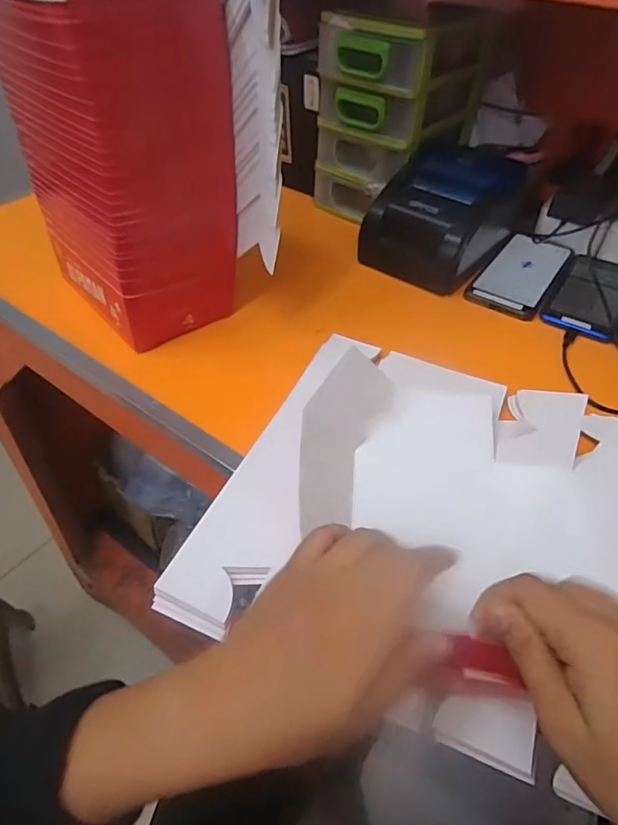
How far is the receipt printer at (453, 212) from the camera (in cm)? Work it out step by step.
Edges: (488, 146), (428, 292)
Physical size ≈ 18.8 cm
Size in the image = √((488 − 428)² + (292 − 146)²) = 158 px
Focal length ≈ 510 px
Depth = focal length × physical size ÷ size in the image = 510 × 18.8 ÷ 158 = 60.7 cm
